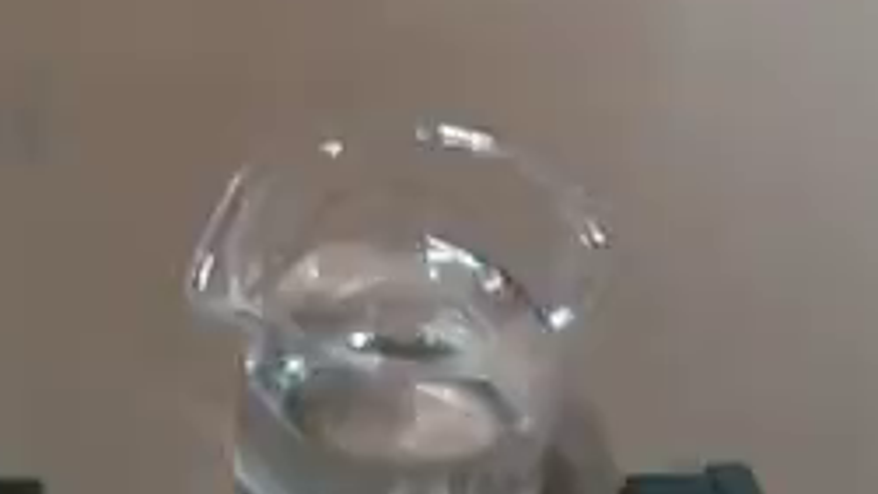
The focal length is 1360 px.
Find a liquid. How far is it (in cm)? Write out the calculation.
Position in the image: (358, 492)
Edges: (238, 424), (545, 456)
Span in the image = sqrt((545 - 238)**2 + (456 - 424)**2) = 309 px
Real span ~ 4.4 cm
Depth = focal length * real span / span in the image = 1360 * 4.4 / 309 = 19.4 cm
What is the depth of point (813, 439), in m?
0.229
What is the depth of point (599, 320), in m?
0.248
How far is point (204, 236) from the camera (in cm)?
25.7
